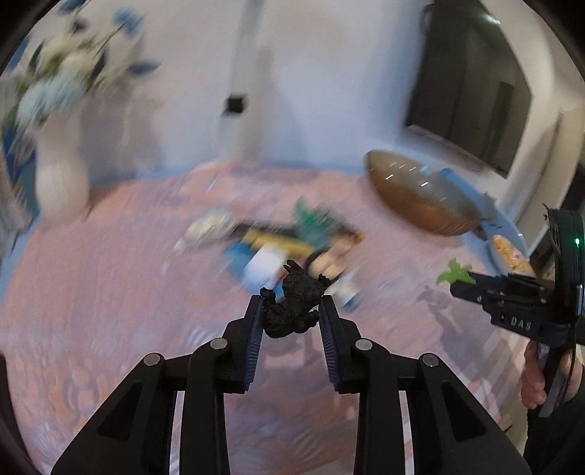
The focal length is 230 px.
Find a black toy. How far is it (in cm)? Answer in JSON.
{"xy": [285, 317], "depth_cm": 11.9}
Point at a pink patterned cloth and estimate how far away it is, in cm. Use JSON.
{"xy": [100, 292], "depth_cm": 16.2}
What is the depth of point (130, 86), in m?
0.242
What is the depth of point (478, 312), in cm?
23.0
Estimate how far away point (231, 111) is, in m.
0.294
